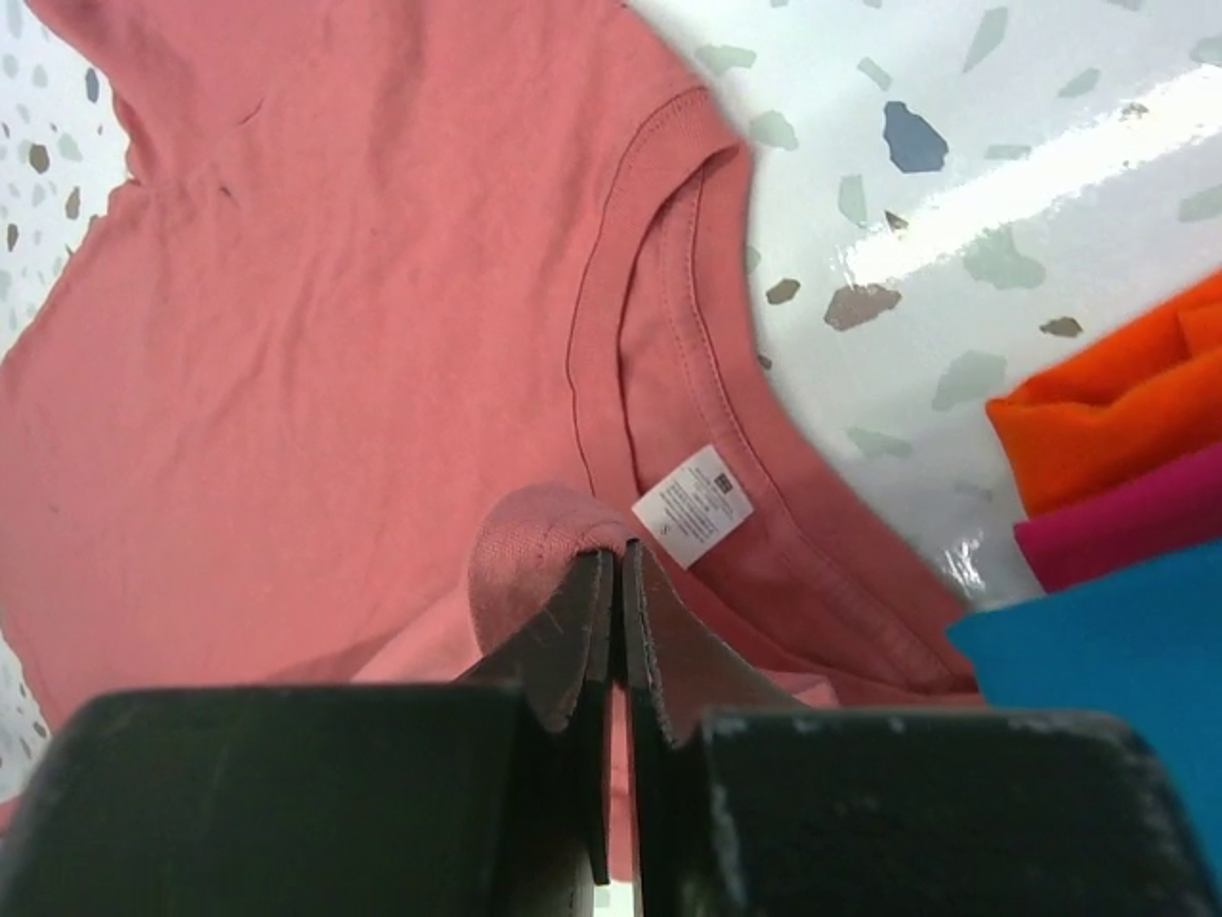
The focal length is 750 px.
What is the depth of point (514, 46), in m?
0.25
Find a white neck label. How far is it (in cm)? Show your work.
Position in the image: (692, 503)
Endpoints: (657, 538), (732, 476)
Span in the image = √((732 - 657)² + (538 - 476)²) = 97 px
Physical span ≈ 3.1 cm
Distance = focal length × physical span / span in the image = 750 × 3.1 / 97 = 24.0 cm
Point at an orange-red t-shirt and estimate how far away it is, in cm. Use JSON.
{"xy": [1108, 411], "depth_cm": 16.3}
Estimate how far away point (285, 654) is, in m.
0.38
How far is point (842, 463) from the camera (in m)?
0.22
